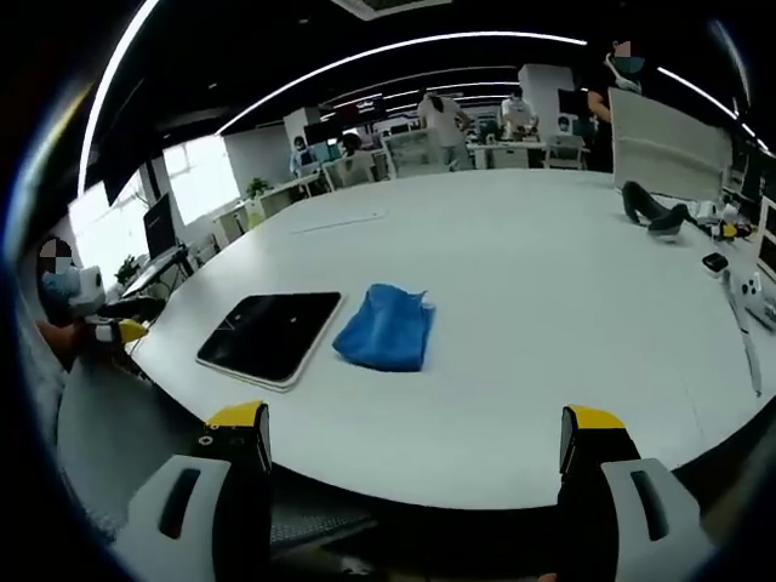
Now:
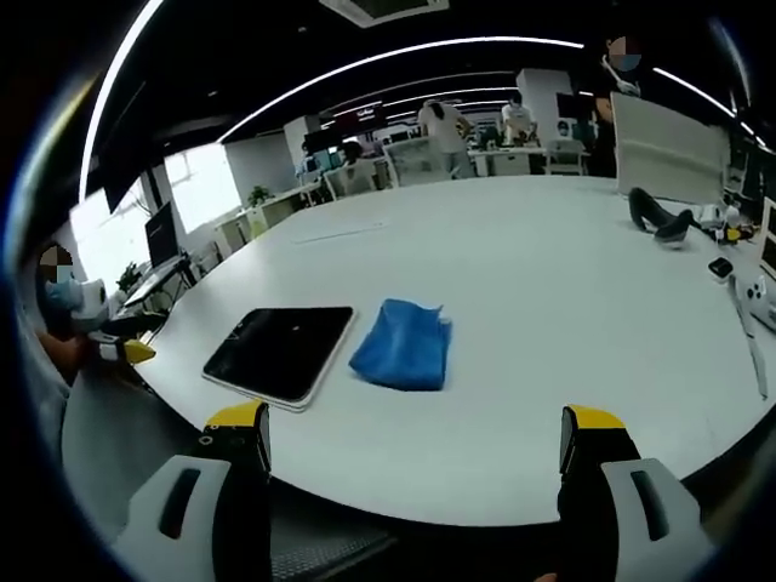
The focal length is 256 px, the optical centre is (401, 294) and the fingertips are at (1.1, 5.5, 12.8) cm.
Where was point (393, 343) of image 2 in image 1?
[376, 326]
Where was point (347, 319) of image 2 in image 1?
[334, 304]
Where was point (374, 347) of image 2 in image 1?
[357, 330]
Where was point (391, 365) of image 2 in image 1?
[372, 347]
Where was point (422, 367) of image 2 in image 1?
[403, 349]
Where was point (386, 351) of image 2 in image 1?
[368, 333]
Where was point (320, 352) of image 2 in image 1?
[307, 335]
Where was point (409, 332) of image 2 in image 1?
[392, 316]
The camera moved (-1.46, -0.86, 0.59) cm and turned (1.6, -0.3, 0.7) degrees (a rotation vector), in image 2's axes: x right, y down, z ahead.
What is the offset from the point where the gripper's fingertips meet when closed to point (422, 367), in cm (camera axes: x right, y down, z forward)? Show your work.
In image 1: (403, 349)
Lens distortion: small
Corrected for the turn = (403, 349) rotated by (-1.6, 0.3, -0.7) degrees = (405, 356)
Parallax in x = 405 − 422 = -17 px
Pixels from centre = 405 − 401 = 4 px
Depth = (focal length × move right − pixels from centre × move ahead) ÷ parallax = (256 × (-1.46) − 4 × 0.59) ÷ (-17) = (-373.76 − 2.36) ÷ (-17) = -376.12 ÷ (-17) = 22.1 cm
Right of the camera ≈ 1.9 cm
Down from the camera ≈ 6.6 cm
Offset = (right, down, depth) − fingertips = (1.9, 6.6, 22.1) − (1.1, 5.5, 12.8) = (0.8, 1.1, 9.3) cm
Between the fingers? no
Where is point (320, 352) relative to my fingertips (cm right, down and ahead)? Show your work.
In image 1: (307, 335)
Lens distortion: too large to triangulate
Depth ≈ 28.1 cm
Right of the camera ≈ -9.4 cm
Down from the camera ≈ 6.7 cm
Offset = (right, down, depth) − fingertips = (-9.4, 6.7, 28.1) − (1.1, 5.5, 12.8) = (-10.5, 1.2, 15.3) cm
Between the fingers? no
